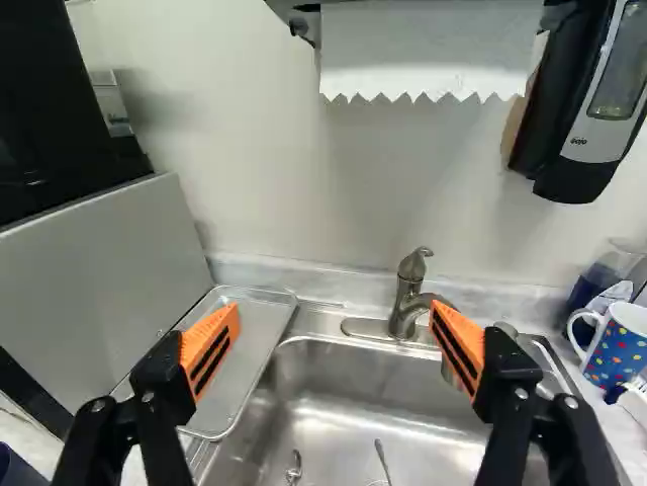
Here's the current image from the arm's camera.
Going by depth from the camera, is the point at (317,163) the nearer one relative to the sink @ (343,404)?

Yes

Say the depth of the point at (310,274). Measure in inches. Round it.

The point at (310,274) sits about 24 inches away.

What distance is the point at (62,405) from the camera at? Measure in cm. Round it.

It's about 32 centimeters away.

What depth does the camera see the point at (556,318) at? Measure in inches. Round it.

It's 21 inches away.

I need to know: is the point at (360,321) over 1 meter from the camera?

No

